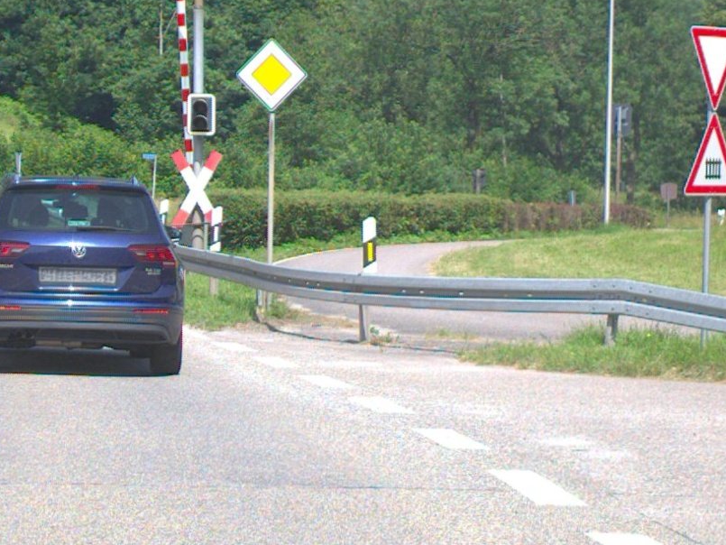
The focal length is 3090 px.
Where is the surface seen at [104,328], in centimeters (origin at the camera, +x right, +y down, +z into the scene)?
(-202, 44, 2409)

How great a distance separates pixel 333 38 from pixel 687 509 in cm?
1962

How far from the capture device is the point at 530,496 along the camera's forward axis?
16.0 m

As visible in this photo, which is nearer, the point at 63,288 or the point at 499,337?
the point at 63,288

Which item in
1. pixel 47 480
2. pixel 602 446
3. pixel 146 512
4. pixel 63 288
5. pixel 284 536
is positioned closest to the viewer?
pixel 284 536

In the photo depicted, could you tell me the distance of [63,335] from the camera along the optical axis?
79.9 ft

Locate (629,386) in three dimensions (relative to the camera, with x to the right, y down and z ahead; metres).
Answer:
(2.16, 0.92, 25.33)

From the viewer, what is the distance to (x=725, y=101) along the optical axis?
2755 cm

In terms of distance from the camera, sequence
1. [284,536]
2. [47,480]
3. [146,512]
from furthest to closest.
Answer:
[47,480], [146,512], [284,536]

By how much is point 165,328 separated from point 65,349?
2.69 ft

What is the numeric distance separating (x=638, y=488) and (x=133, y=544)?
4.24m

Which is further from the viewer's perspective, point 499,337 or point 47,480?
point 499,337

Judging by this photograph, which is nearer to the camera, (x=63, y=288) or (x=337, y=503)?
(x=337, y=503)

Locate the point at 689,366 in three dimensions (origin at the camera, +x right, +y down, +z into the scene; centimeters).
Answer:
(281, 80, 2685)

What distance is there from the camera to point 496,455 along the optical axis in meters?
18.4

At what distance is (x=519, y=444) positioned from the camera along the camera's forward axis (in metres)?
19.3

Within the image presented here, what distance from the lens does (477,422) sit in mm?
20692

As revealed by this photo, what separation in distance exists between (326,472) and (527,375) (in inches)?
383

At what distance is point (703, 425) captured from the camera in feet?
69.4

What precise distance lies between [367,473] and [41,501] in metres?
2.34

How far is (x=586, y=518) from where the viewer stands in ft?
49.0

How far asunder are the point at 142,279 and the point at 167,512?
9.32 meters

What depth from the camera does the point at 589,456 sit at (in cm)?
1864
